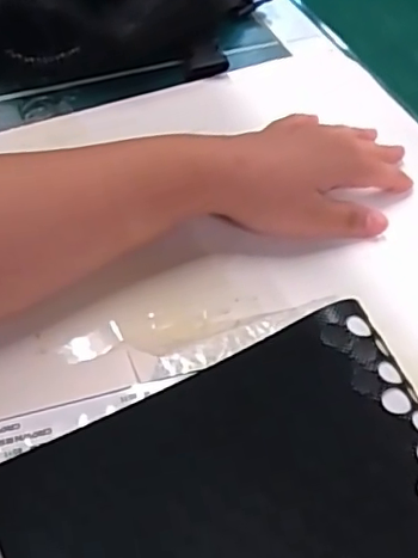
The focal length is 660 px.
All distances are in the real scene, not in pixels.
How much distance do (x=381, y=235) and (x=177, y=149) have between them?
0.136 metres

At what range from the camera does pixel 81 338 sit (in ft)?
1.100

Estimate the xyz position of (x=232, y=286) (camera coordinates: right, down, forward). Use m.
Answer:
(0.012, 0.005, 0.371)

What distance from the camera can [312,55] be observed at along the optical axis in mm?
529

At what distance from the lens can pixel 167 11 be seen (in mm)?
483

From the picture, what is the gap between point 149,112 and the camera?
471 mm

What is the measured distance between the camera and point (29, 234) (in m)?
0.309

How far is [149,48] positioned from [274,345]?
290 mm

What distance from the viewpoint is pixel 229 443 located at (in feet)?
0.793

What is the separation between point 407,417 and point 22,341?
0.611 ft

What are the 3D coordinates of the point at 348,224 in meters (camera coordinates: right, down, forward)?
(0.079, -0.031, 0.398)

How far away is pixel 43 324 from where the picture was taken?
0.333 meters

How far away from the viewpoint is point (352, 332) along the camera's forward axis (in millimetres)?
263

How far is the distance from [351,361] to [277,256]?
0.464ft

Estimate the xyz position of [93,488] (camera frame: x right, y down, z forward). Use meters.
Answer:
(-0.043, 0.077, 0.237)

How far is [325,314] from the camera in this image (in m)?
0.266
